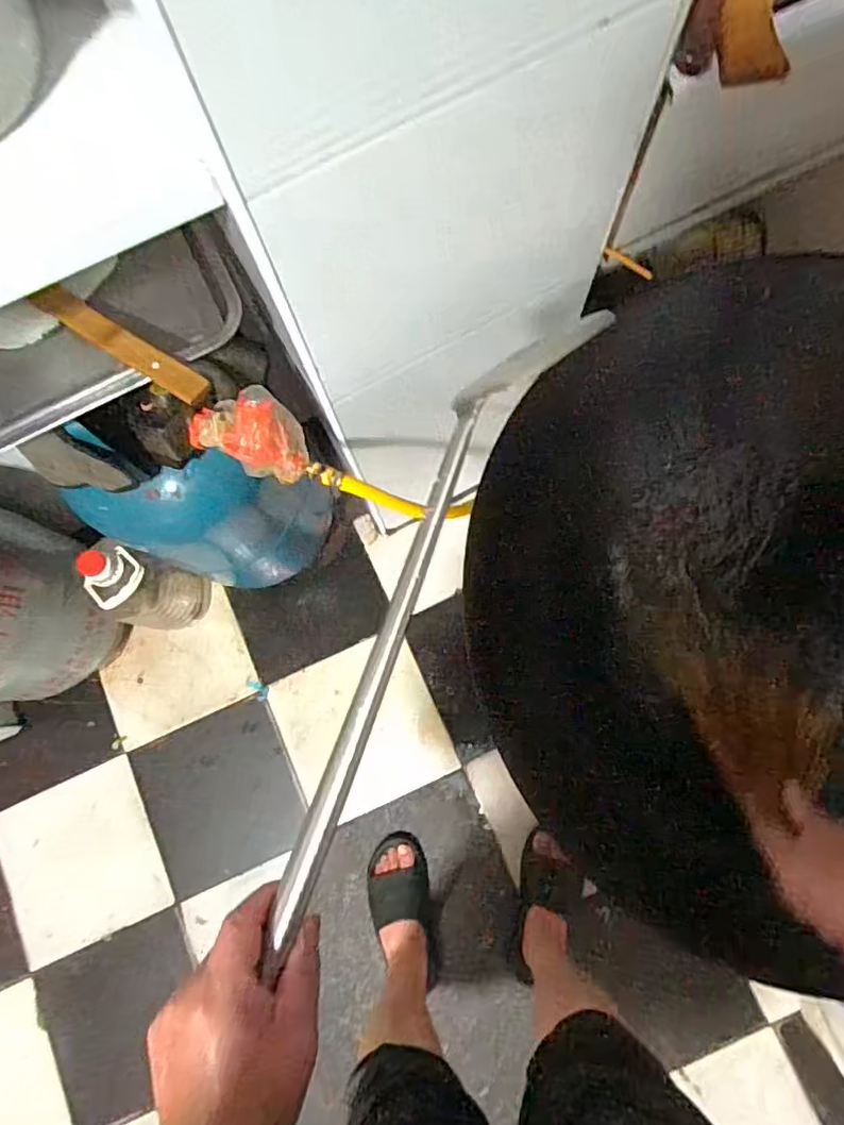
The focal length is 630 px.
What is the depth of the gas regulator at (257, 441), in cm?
70.5
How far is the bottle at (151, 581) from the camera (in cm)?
120.2
